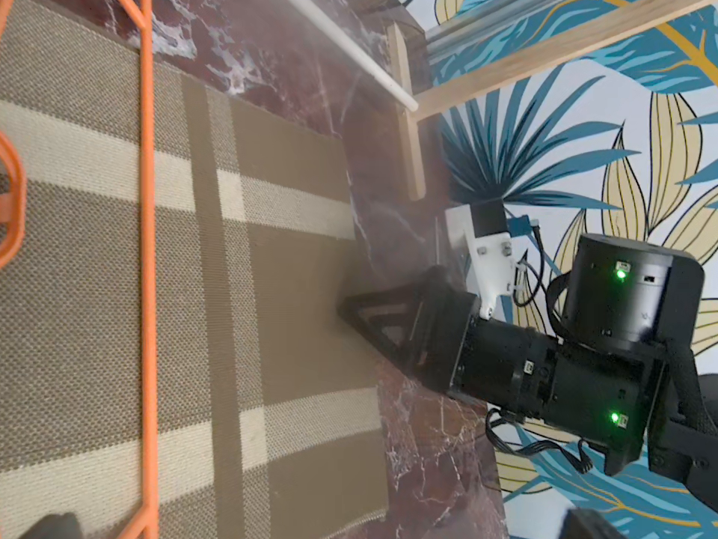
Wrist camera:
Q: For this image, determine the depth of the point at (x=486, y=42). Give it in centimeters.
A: 82.0
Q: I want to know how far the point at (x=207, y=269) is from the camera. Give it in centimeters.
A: 29.4
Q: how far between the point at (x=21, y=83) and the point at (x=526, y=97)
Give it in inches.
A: 28.2
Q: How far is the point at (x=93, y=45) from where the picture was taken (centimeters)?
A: 25.3
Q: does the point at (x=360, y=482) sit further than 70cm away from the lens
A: no
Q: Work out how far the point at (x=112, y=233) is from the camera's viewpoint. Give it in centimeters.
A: 24.2
